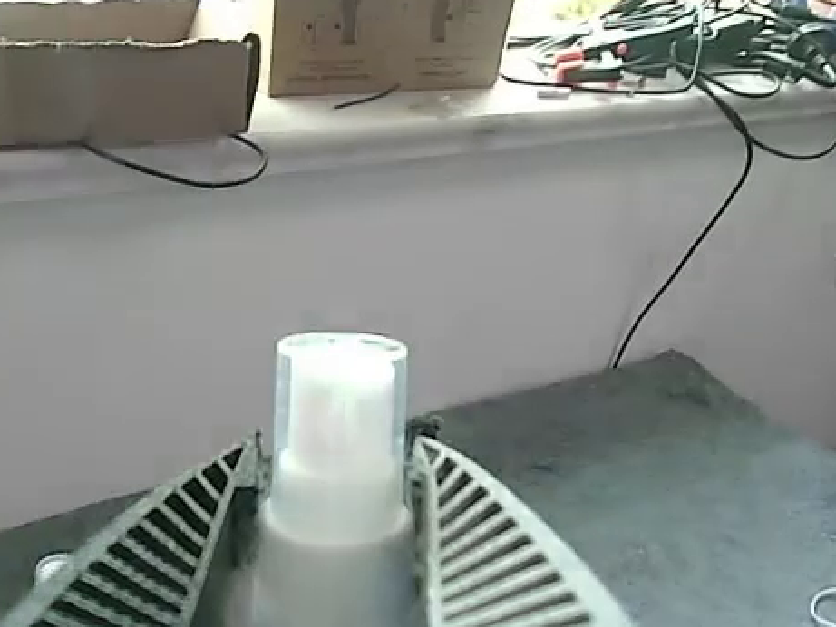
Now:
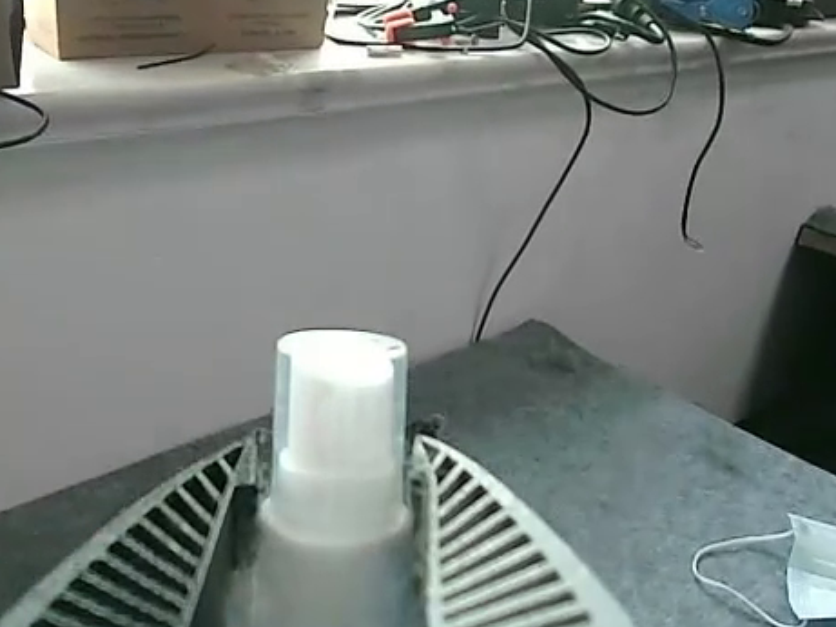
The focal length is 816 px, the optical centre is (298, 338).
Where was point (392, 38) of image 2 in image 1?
[561, 79]
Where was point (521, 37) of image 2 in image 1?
[688, 80]
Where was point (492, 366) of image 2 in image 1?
[627, 393]
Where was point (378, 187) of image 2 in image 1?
[534, 218]
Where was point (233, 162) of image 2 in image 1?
[406, 192]
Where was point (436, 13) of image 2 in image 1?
[605, 54]
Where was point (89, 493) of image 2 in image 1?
hidden
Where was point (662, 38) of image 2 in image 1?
[835, 82]
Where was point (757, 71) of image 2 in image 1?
out of view
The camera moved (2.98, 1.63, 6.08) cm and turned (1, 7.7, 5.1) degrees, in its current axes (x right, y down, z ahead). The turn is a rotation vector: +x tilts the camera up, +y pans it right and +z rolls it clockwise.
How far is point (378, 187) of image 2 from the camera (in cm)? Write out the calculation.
Match in image 1: (534, 218)
Lens distortion: small
Without the rotation = (534, 218) rotated by (-1, -7.7, -5.1) degrees = (408, 221)
Shift in y = 221 - 187 = 34 px
Pixels from centre = 221 - 338 = -117 px
Depth = (focal length * move down - pixels from centre * move ahead) / shift = (816 * 1.63 - (-117) * 6.08) / 34 = (1330.08 - (-711.36)) / 34 = 2041.44 / 34 = 60.0 cm
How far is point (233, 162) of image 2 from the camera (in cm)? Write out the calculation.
Match in image 1: (406, 192)
Lens distortion: small
Without the rotation = (406, 192) rotated by (-1, -7.7, -5.1) degrees = (283, 204)
Shift in x = 283 - 233 = 50 px
Pixels from centre = 283 - 298 = -15 px
Depth = (focal length * move right - pixels from centre * move ahead) / shift = (816 * 2.98 - (-15) * 6.08) / 50 = (2431.68 - (-91.2)) / 50 = 2522.88 / 50 = 50.5 cm
